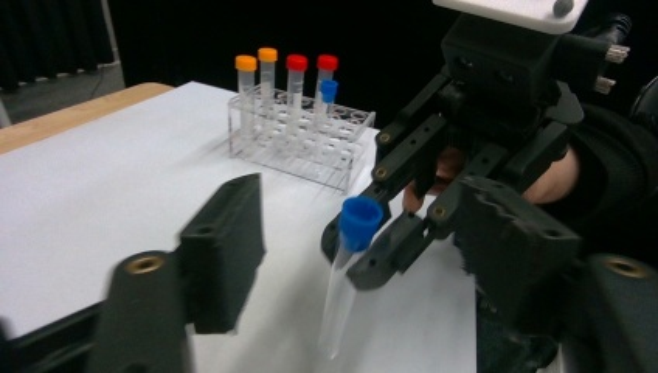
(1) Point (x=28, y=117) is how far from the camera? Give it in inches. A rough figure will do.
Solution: 63 inches
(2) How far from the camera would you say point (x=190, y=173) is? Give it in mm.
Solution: 378 millimetres
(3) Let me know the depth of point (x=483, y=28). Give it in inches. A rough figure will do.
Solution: 6 inches
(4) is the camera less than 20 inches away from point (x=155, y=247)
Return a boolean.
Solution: true
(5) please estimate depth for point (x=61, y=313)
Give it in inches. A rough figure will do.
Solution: 9 inches
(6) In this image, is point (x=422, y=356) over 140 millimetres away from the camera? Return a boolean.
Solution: true
